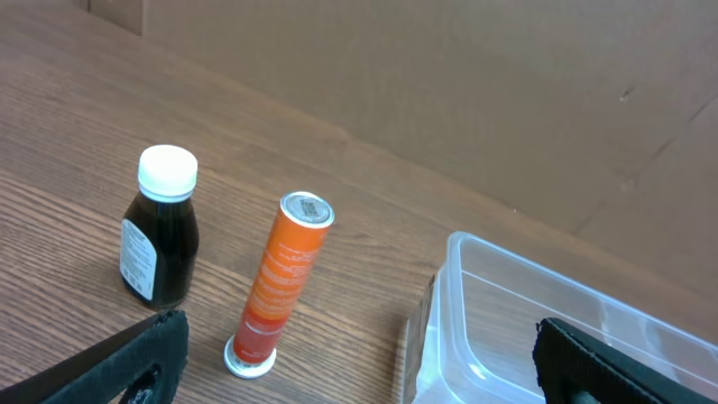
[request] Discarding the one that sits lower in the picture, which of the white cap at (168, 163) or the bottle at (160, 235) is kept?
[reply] the white cap
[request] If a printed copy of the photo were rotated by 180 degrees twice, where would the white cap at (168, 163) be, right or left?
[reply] left
